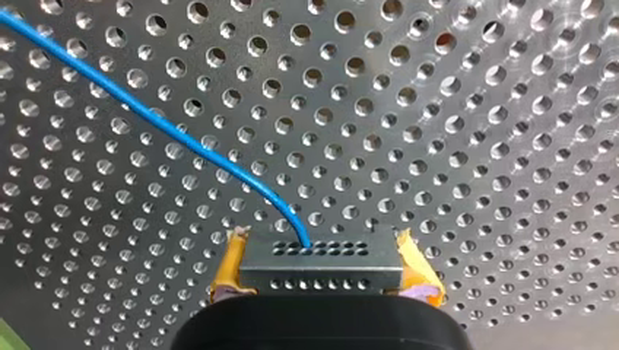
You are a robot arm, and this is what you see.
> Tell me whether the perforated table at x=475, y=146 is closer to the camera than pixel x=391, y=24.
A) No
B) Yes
A
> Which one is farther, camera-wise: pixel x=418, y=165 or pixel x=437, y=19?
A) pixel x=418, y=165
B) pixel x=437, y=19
A
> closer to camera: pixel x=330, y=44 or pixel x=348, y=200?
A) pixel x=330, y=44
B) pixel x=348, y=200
A
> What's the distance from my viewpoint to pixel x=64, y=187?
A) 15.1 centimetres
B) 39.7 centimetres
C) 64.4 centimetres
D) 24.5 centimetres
D
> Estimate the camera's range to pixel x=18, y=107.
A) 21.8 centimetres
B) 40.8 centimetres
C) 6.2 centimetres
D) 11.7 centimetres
A
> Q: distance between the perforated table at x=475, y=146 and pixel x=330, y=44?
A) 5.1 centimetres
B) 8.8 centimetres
B
